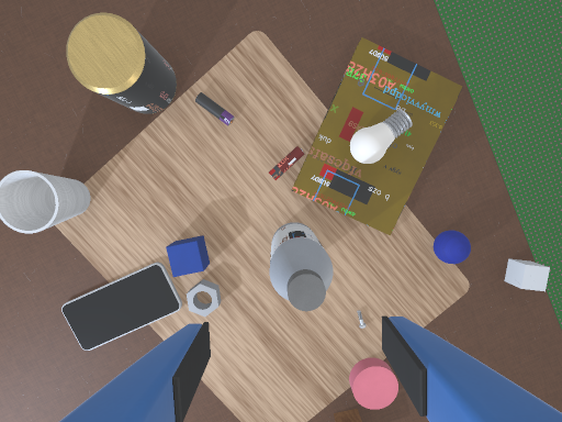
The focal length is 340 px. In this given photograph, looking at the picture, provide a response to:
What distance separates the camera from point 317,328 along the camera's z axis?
45.9cm

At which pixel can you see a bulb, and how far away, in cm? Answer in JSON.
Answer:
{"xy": [379, 137], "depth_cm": 37.9}

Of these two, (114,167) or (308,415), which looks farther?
(308,415)

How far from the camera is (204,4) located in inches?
16.34

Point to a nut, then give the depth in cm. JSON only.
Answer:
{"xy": [199, 304], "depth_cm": 44.3}

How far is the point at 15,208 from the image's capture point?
377 mm

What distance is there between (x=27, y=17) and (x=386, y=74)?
0.45 metres

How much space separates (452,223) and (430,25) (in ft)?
0.83

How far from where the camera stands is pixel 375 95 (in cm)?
41.4

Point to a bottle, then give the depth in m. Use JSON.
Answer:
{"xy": [302, 262], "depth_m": 0.288}

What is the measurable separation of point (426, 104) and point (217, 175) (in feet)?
0.91

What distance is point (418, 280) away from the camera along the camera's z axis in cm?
45.4

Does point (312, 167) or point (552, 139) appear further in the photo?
point (552, 139)

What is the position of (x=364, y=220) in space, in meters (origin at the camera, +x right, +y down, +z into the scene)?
(0.107, 0.012, 0.429)

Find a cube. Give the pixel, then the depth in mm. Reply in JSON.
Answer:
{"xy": [188, 256], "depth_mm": 407}

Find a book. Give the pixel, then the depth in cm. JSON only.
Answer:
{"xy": [367, 104], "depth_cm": 41.5}

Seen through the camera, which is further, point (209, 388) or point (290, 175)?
point (209, 388)

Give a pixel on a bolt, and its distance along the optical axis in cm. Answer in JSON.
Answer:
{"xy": [361, 320], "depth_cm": 45.2}

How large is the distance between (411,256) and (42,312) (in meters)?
0.50

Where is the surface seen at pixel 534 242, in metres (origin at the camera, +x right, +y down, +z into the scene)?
(0.989, 0.122, 1.314)

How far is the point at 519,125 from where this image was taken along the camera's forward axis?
1268 mm

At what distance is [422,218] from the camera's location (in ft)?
1.46

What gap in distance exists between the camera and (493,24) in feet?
4.04
